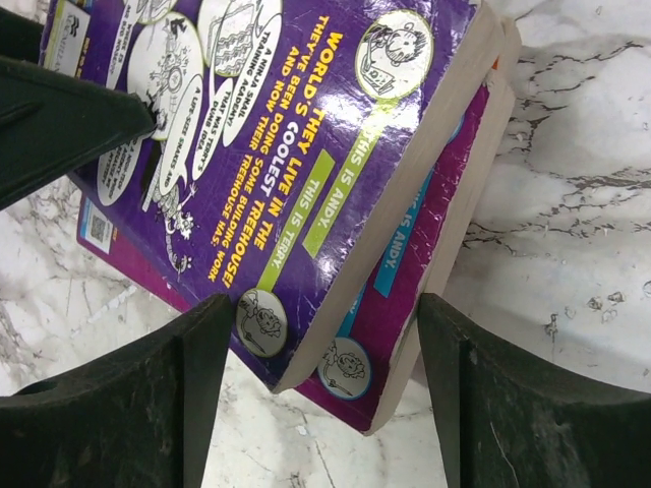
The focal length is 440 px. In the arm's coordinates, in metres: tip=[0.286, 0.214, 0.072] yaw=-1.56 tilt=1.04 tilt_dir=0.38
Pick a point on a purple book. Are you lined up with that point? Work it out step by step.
Purple book: pixel (289, 90)
Where the gripper would land if it went straight down: (321, 301)
Offset right in the picture ≈ 0.001 m
Offset up in the picture ≈ 0.066 m
Picture right, in the arm's axes = (cos(yaw), sin(yaw)) = (cos(-1.56), sin(-1.56)) = (0.011, -1.000)
Picture up, in the arm's axes = (-sin(yaw), cos(yaw)) = (1.000, 0.011)
Move = offset right × picture right + offset up × picture up = 0.001 × (0.011, -1.000) + 0.066 × (1.000, 0.011) = (0.066, 0.000) m
Target = tip + move = (0.286, 0.214) + (0.066, 0.000) = (0.352, 0.214) m
Length of the move = √(0.066² + 0.000²) = 0.066 m
Lined up (within 0.02 m)? 0.066 ≥ 0.02, so no
